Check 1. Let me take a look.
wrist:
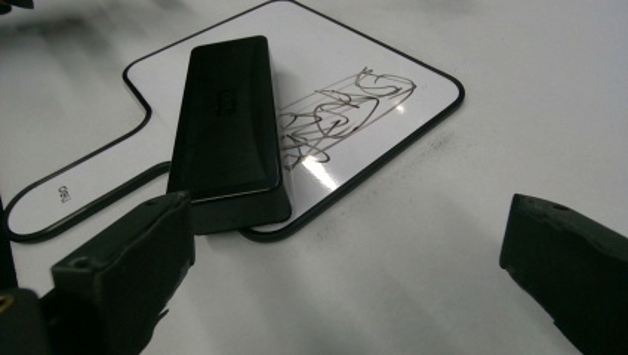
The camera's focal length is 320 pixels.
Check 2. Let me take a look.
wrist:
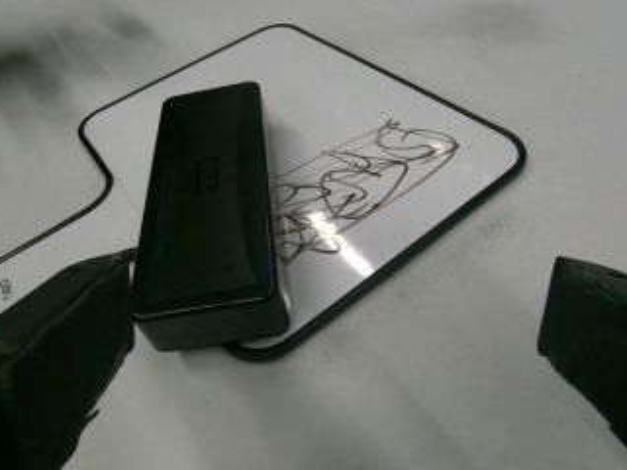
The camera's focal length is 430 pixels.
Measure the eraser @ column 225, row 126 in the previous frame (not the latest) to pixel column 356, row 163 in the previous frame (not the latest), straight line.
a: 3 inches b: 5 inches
a
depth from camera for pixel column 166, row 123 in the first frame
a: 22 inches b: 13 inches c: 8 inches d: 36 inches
c
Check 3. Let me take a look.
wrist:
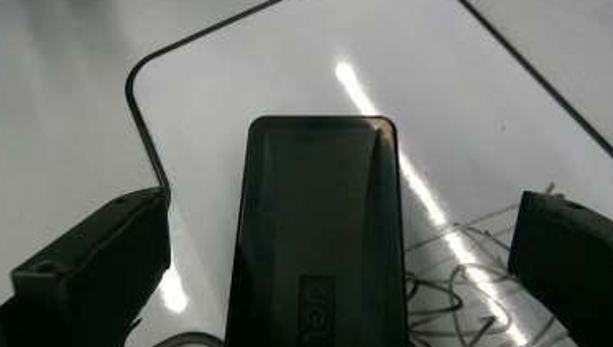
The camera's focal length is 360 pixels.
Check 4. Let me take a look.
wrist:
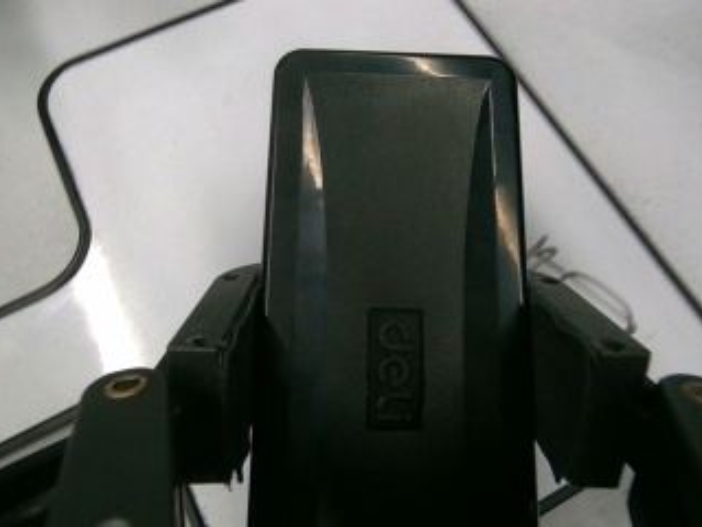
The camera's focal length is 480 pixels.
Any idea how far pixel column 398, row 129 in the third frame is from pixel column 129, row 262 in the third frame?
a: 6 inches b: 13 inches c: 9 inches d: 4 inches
d
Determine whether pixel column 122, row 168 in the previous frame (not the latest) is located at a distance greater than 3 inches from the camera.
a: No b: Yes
b
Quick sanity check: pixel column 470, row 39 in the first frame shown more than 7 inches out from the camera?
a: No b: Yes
b
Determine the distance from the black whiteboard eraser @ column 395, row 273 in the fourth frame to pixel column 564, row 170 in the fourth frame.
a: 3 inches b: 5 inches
b
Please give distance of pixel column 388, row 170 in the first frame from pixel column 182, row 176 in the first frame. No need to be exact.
4 inches.
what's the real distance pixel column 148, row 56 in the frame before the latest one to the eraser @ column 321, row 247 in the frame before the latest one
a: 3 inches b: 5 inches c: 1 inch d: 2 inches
b
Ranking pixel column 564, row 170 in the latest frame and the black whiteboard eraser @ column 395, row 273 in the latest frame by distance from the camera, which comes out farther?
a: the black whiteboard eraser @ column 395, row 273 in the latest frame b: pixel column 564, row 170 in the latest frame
b
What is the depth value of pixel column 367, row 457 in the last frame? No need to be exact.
3 inches.
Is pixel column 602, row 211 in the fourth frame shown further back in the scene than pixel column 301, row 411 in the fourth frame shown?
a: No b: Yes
b
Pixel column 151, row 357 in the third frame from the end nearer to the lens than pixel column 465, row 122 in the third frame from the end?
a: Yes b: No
a
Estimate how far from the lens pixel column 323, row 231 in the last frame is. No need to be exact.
3 inches.
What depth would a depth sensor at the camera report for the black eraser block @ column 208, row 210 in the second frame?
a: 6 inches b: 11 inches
a
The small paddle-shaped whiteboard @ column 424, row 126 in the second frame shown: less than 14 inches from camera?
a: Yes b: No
a
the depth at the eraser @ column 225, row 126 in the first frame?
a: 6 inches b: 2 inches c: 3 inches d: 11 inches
a
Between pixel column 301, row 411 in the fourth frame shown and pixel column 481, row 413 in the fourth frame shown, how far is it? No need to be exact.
1 inch.
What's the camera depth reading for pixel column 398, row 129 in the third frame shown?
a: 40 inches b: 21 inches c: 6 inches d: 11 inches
c
